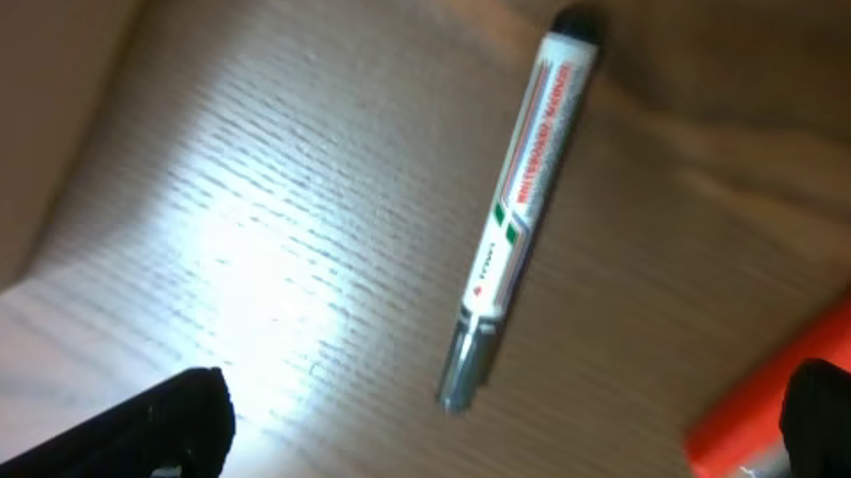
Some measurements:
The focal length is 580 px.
Measure the width of the green-and-white marker located at (571, 44) from the image. Answer in a sentence.
That'd be about 1.5 cm.

Length of the green-and-white marker located at (571, 44)? Answer in a sentence.
That's around 14.6 cm.

